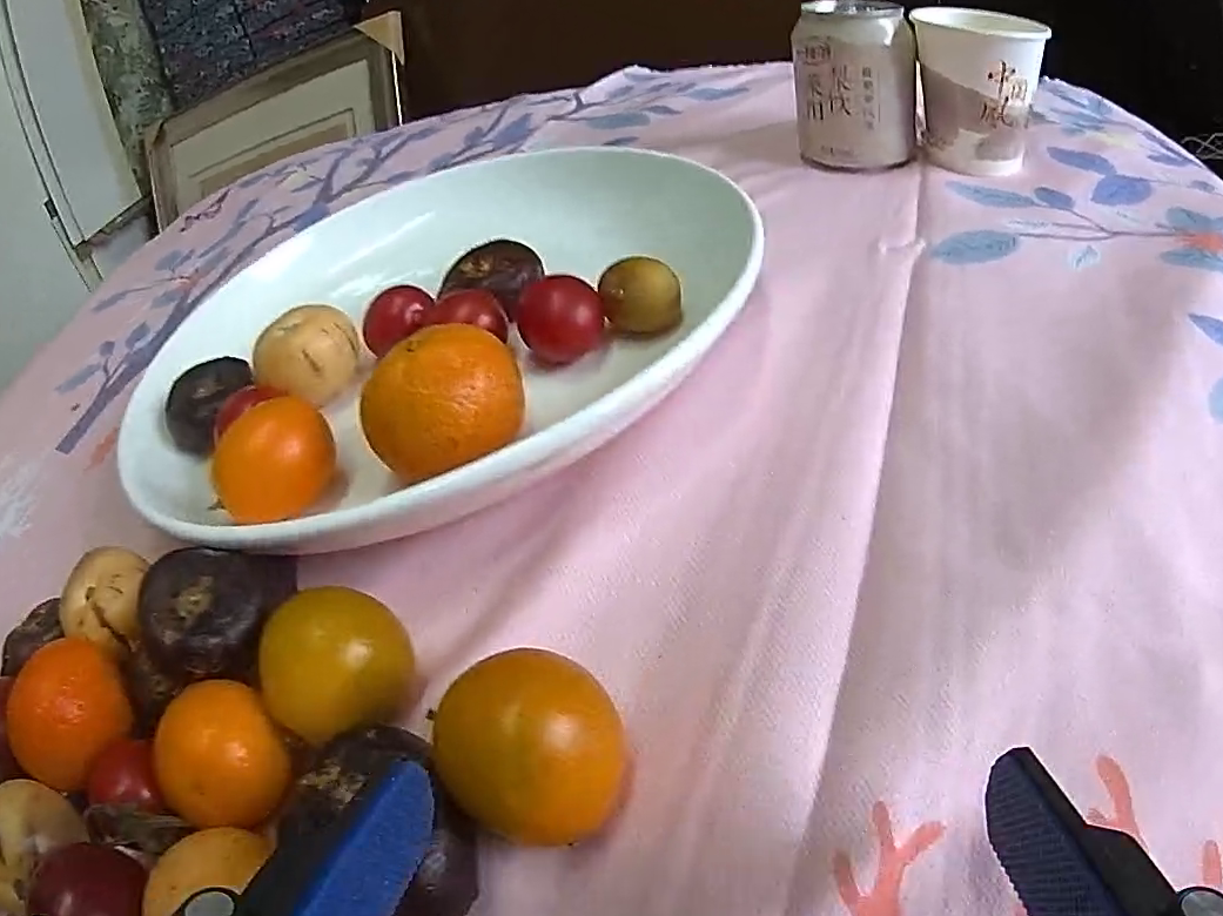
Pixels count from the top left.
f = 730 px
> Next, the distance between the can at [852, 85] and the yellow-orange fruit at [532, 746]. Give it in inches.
It's about 13.2 inches.
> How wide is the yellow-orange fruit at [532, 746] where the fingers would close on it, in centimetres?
About 3.9 centimetres.
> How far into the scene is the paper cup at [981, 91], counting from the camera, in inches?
About 11.0 inches.
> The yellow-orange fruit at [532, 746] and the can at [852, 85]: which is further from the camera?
The can sits farther back.
